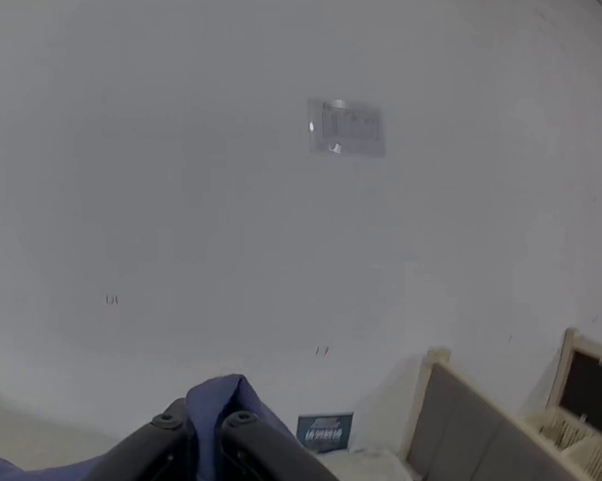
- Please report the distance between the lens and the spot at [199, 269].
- 0.807 m.
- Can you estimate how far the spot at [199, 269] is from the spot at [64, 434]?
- 0.710 m.
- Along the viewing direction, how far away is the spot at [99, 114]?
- 0.750 m.
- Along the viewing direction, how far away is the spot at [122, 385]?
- 0.763 m.
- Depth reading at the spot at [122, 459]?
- 0.054 m.
